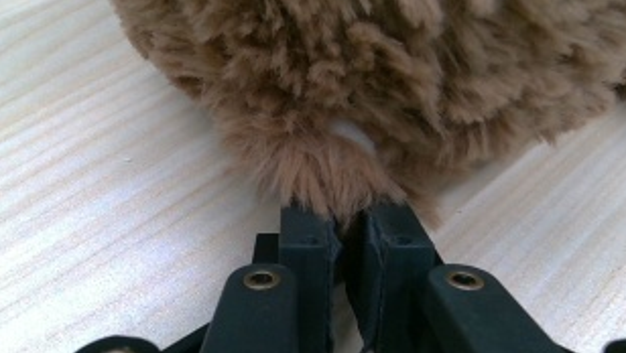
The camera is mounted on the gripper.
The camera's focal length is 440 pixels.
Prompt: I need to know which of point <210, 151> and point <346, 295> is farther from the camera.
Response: Point <210, 151>

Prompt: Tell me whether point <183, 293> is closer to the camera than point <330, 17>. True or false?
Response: False

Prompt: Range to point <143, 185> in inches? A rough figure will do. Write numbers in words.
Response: Five inches

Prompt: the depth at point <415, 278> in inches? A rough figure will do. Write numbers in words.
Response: Three inches

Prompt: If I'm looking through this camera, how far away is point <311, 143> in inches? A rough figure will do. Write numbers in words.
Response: Four inches

